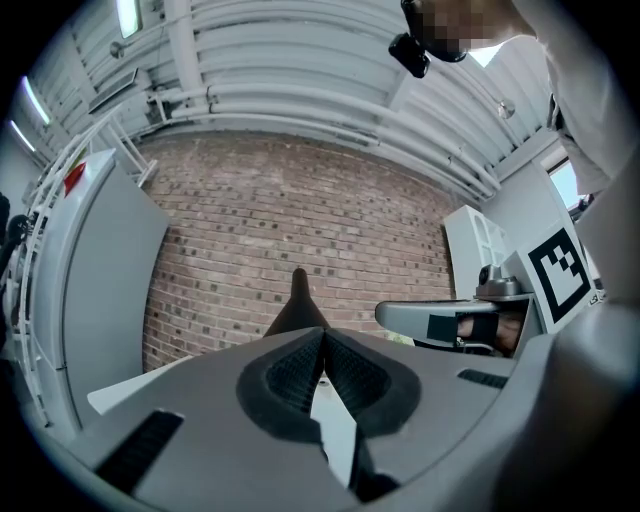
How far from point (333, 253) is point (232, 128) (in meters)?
1.52

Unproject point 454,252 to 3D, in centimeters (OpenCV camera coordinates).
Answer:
(110.1, -1.6, 101.2)

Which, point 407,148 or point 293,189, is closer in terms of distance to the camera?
point 293,189

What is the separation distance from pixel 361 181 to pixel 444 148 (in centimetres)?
99.9

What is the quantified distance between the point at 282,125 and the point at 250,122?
1.005 feet

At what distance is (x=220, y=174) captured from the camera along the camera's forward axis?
0.90 meters

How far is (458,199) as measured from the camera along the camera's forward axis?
1475 mm

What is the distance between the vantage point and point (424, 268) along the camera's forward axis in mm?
1015

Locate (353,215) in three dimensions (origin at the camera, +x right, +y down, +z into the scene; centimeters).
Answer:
(22.3, -27.1, 101.7)

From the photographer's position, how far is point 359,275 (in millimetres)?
893

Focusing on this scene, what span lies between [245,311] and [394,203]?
4.290ft

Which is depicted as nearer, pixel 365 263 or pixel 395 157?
pixel 365 263

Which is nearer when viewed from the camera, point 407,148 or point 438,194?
point 407,148

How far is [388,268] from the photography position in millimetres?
949

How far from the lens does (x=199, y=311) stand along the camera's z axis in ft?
2.15

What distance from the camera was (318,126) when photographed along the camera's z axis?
1044 millimetres

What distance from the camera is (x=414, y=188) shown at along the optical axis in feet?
4.22
